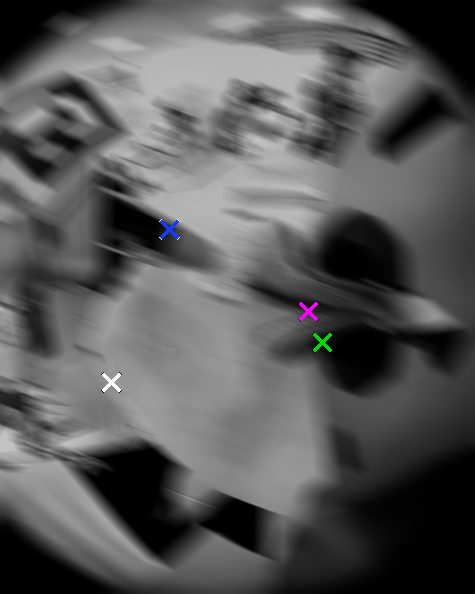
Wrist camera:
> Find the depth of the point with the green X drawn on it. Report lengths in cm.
About 5.7 cm.
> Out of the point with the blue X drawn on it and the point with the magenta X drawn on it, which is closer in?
The point with the magenta X drawn on it.
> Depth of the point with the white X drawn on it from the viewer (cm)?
About 12.0 cm.
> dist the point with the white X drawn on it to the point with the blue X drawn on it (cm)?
About 18.1 cm.
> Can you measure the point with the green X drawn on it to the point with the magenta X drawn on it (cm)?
About 1.6 cm.
